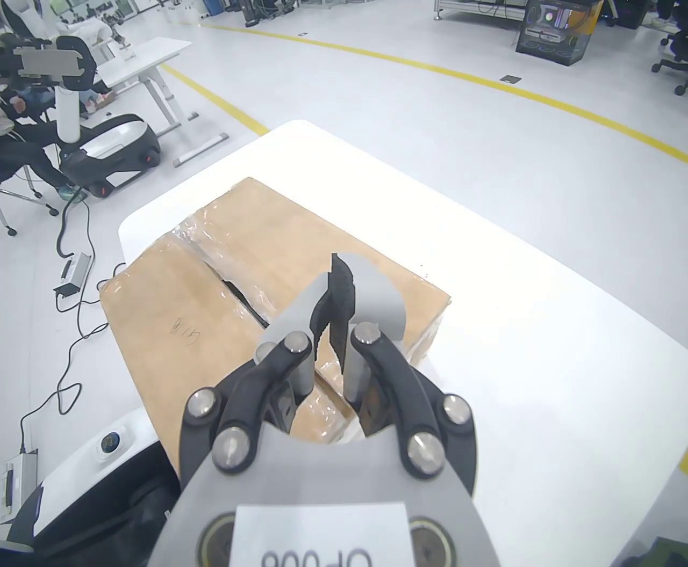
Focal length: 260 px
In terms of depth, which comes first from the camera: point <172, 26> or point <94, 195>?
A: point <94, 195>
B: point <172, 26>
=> A: point <94, 195>
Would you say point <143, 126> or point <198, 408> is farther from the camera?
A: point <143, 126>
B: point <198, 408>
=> A: point <143, 126>
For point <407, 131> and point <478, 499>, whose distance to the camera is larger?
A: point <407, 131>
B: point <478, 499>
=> A: point <407, 131>
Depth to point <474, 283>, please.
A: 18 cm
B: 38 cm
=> B: 38 cm
